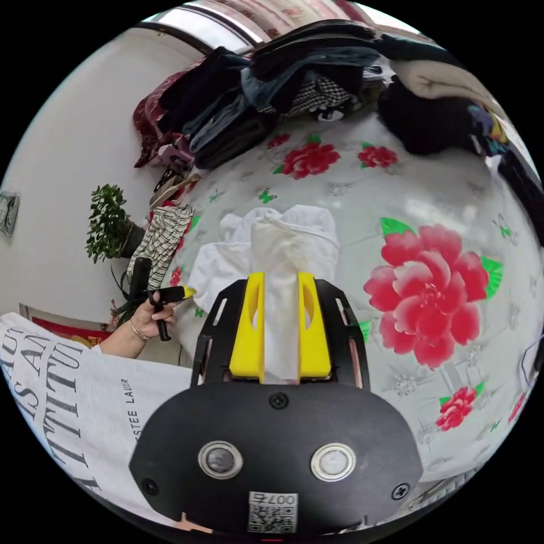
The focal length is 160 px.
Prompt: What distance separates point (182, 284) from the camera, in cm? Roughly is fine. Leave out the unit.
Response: 40

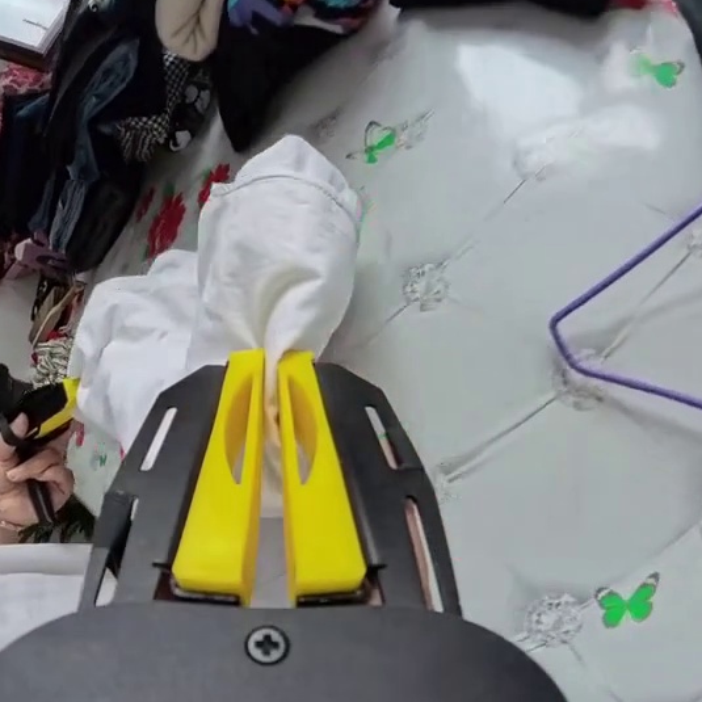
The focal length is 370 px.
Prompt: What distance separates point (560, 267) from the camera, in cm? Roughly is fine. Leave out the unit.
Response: 19

